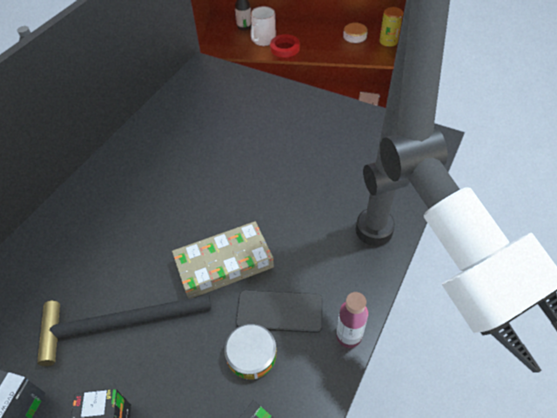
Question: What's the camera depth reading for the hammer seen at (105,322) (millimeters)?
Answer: 839 mm

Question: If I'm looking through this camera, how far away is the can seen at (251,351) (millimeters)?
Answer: 787 mm

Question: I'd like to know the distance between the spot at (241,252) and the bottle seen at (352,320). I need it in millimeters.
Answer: 256 mm

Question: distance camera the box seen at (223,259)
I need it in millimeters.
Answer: 893 mm

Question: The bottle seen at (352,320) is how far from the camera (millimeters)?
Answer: 747 mm

